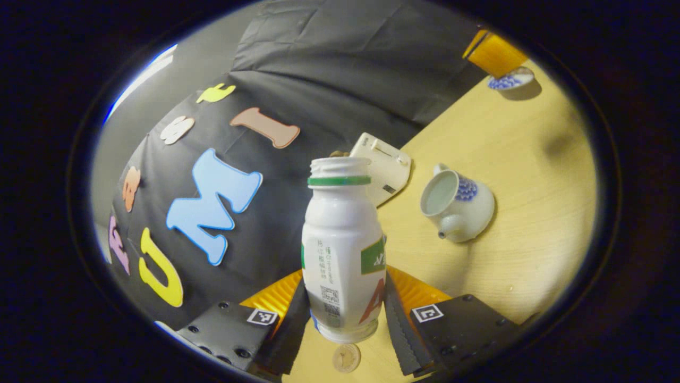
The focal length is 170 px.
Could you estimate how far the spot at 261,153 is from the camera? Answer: Approx. 57.9 cm.
